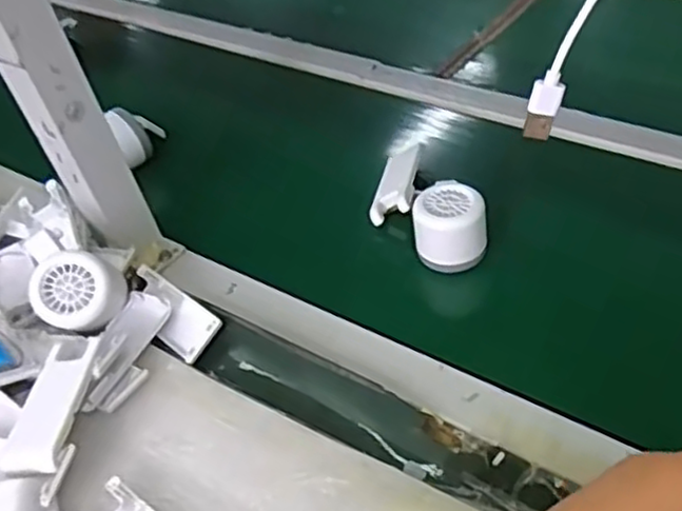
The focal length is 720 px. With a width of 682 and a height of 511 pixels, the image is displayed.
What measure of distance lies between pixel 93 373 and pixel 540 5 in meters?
0.77

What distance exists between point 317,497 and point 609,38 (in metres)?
0.74

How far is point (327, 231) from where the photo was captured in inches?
28.73

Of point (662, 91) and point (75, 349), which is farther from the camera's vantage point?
point (662, 91)

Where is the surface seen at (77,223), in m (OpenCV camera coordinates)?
(-0.216, -0.026, 0.627)

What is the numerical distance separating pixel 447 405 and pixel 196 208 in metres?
0.36

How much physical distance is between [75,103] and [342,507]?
35.6 centimetres

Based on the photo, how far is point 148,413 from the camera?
51.7 cm

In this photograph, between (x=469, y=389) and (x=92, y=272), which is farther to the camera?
(x=92, y=272)

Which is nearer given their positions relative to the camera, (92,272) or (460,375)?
(460,375)

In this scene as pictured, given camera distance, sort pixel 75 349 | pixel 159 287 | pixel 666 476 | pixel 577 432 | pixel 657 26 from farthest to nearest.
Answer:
1. pixel 657 26
2. pixel 159 287
3. pixel 75 349
4. pixel 577 432
5. pixel 666 476

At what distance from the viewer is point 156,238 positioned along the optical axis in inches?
25.81

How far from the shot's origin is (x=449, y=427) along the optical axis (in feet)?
1.54

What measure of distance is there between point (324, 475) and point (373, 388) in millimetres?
71

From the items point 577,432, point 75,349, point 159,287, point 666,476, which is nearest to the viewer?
point 666,476

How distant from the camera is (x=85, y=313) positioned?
1.787 ft

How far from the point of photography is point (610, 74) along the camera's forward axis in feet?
3.02

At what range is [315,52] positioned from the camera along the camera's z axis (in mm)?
890

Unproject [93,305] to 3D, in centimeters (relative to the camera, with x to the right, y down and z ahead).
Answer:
(-17.8, 3.6, 54.5)

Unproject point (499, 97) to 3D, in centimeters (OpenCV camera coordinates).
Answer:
(17.1, -17.0, 76.1)

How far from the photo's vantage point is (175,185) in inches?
29.44

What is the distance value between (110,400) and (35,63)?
24.2 centimetres

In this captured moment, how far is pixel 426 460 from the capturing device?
454mm
